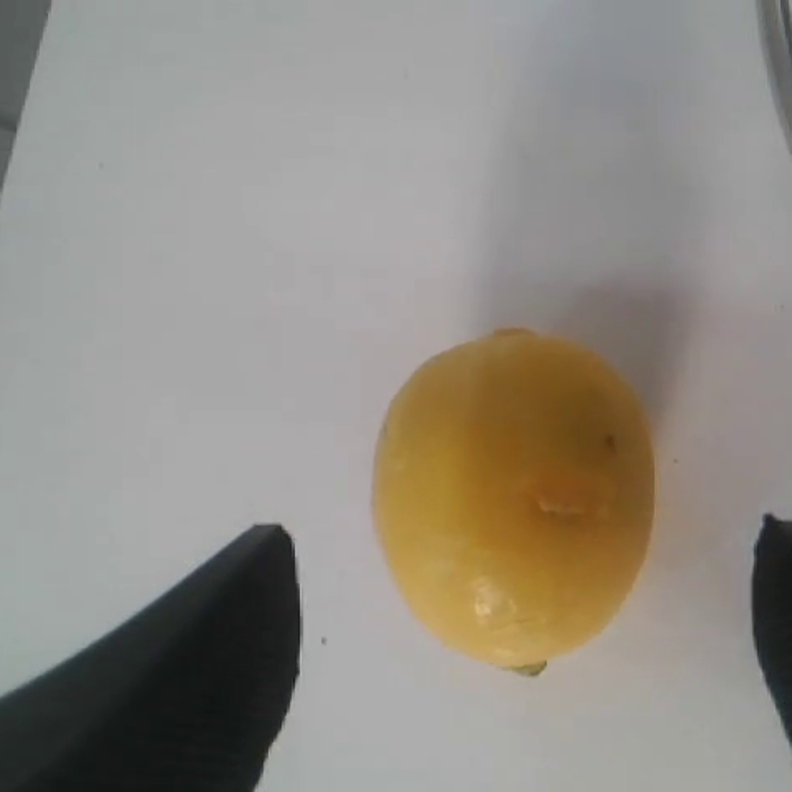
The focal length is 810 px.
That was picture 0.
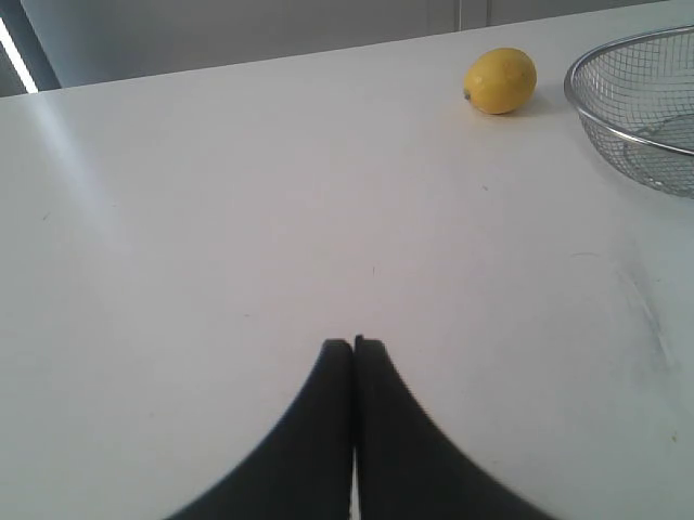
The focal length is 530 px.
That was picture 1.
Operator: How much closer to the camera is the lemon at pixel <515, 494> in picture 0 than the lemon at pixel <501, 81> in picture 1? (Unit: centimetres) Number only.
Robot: 31.4
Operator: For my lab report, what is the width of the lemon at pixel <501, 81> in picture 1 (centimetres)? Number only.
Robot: 6.2
